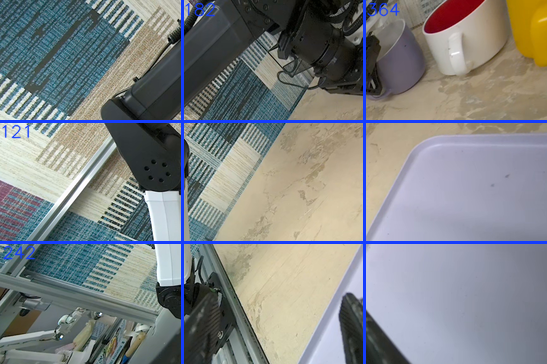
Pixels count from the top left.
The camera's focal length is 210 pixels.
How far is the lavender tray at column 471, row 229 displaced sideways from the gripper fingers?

0.208 meters right

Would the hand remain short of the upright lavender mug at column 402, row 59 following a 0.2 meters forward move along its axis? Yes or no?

Yes

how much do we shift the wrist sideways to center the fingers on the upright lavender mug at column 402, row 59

0.219 meters right

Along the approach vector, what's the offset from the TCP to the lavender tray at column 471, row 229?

0.119 meters

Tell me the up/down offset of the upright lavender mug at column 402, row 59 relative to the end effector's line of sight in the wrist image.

0.106 meters up

